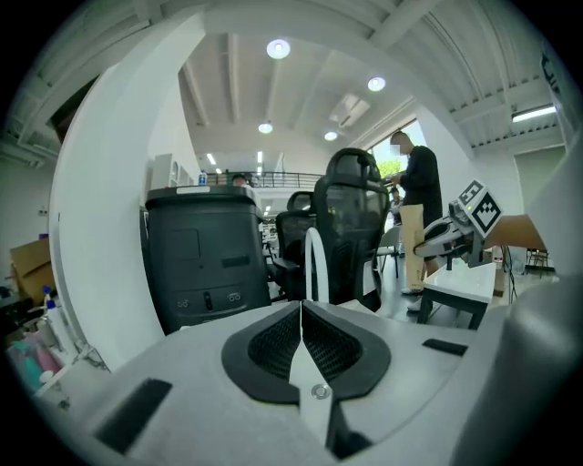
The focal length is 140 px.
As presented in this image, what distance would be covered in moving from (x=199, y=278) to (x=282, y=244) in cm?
64.2

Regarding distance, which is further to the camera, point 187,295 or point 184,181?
point 184,181

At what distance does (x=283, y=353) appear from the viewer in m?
0.08

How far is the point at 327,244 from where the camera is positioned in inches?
21.33

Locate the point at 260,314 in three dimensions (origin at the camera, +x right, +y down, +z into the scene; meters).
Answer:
(-0.023, 0.055, 0.084)

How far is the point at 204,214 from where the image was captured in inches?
19.96

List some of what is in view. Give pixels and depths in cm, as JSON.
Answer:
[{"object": "faucet", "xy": [316, 264], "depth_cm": 21.0}]

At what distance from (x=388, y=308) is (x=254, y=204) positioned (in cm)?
150.7

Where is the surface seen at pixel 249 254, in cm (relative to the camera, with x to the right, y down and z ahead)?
(-20.6, 9.8, 60.6)

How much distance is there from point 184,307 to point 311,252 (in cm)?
59.0

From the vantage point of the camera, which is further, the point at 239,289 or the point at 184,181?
the point at 184,181

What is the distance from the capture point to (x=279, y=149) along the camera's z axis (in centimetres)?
558.3

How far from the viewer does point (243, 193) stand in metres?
0.55

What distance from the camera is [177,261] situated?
46.0 centimetres

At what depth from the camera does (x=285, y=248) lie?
1064mm

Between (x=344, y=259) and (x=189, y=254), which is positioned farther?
(x=344, y=259)

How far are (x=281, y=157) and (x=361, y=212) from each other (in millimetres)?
6173

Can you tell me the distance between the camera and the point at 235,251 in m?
0.57
